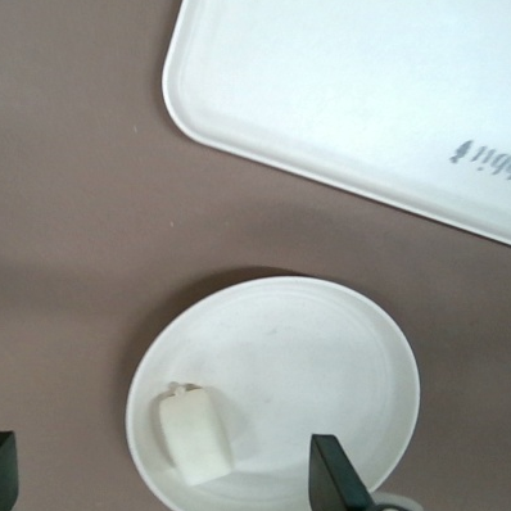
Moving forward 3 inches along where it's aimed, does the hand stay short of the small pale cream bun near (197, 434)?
yes
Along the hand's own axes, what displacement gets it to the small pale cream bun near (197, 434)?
It's 0.5 inches right, 2.0 inches down and 5.7 inches forward.
